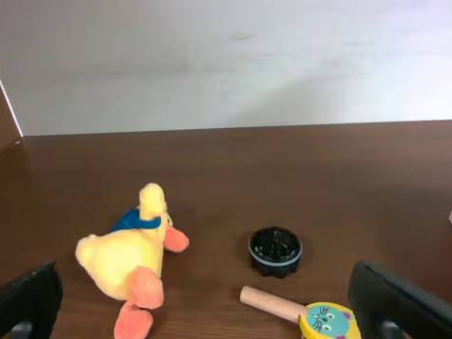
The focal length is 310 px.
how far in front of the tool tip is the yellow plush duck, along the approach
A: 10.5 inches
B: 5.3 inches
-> B: 5.3 inches
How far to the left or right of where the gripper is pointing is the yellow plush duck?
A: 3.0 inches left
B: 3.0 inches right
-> A: 3.0 inches left
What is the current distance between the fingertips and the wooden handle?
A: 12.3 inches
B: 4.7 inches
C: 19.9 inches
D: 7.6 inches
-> D: 7.6 inches
